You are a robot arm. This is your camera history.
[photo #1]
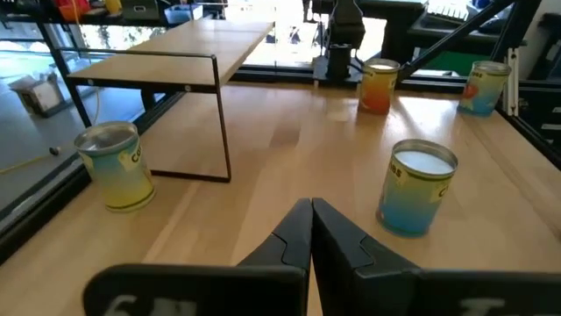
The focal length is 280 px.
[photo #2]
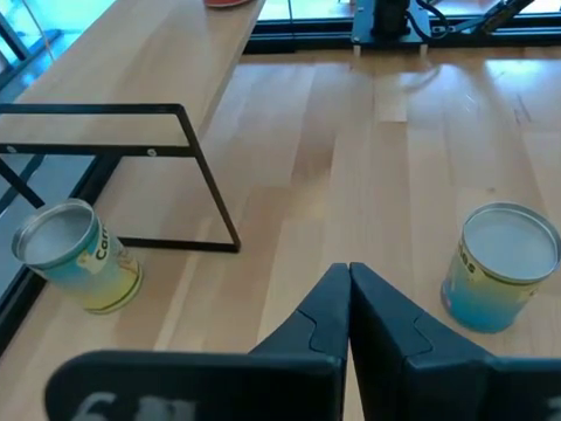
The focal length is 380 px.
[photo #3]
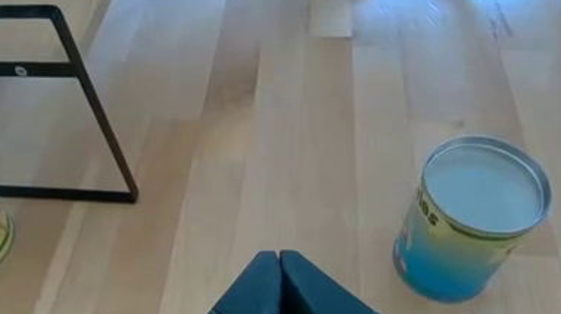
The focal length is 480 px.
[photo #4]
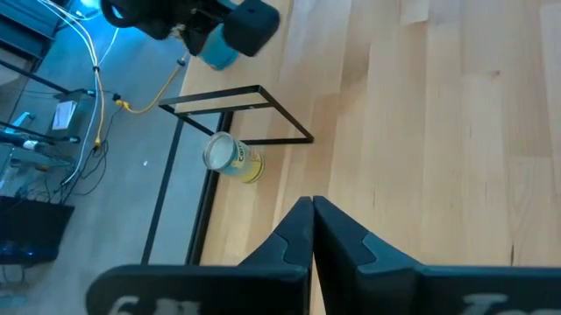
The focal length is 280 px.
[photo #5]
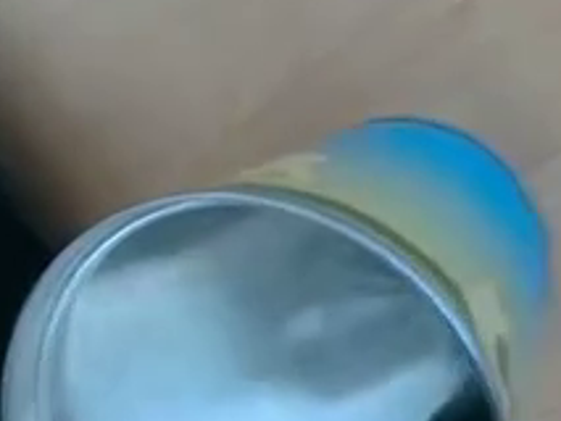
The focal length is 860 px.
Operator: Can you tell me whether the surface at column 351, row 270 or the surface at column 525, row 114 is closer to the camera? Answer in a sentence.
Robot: Looking at the surface at column 351, row 270 and the surface at column 525, row 114, what sits nearer the lens is the surface at column 351, row 270.
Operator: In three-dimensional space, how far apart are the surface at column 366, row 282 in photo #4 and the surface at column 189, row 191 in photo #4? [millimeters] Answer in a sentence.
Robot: Going straight from the surface at column 366, row 282 in photo #4 to the surface at column 189, row 191 in photo #4 covers 1817 mm.
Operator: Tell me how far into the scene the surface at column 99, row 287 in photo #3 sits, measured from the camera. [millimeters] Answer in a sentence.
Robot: Seen from the camera, the surface at column 99, row 287 in photo #3 lies at a depth of 338 mm.
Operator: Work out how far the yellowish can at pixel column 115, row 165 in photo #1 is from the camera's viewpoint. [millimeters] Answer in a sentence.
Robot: The yellowish can at pixel column 115, row 165 in photo #1 appears at a camera distance of 326 mm.
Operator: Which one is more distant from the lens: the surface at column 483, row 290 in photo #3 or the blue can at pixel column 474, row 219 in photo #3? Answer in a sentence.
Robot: Comparing how far the surface at column 483, row 290 in photo #3 and the blue can at pixel column 474, row 219 in photo #3 are from the camera, the farther is the surface at column 483, row 290 in photo #3.
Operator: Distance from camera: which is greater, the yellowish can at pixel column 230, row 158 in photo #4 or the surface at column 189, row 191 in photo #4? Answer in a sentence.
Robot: Of the yellowish can at pixel column 230, row 158 in photo #4 and the surface at column 189, row 191 in photo #4, the one sitting further away is the surface at column 189, row 191 in photo #4.
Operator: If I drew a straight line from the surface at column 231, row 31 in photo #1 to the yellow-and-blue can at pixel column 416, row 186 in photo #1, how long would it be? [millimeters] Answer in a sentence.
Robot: The distance separating the surface at column 231, row 31 in photo #1 and the yellow-and-blue can at pixel column 416, row 186 in photo #1 is roughly 457 mm.
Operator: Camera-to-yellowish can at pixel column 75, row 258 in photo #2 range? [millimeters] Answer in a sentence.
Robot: The z-distance from the camera to the yellowish can at pixel column 75, row 258 in photo #2 is 322 mm.
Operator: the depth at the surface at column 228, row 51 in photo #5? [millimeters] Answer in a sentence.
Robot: Measured from the camera, the surface at column 228, row 51 in photo #5 is 202 mm away.
